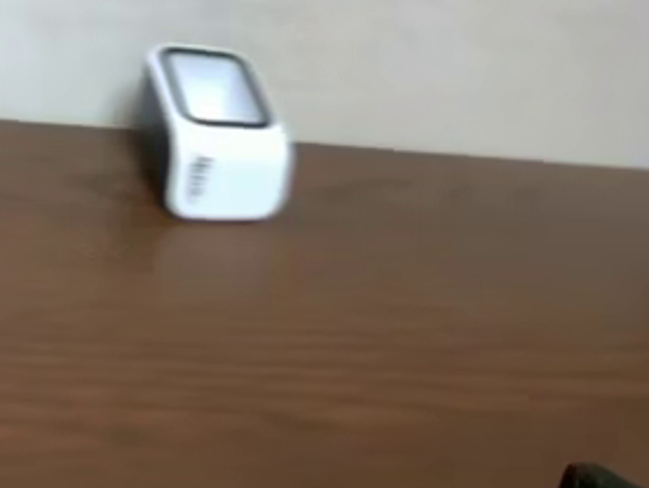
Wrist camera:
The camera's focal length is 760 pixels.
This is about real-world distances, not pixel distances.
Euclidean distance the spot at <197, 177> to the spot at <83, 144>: 12.9 centimetres
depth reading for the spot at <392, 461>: 37.6 centimetres
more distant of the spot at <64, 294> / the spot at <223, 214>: The spot at <223, 214>
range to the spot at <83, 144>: 56.6 centimetres
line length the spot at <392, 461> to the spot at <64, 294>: 19.1 centimetres
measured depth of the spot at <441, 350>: 47.4 centimetres
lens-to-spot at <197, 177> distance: 49.5 centimetres
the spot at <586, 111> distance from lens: 86.2 centimetres
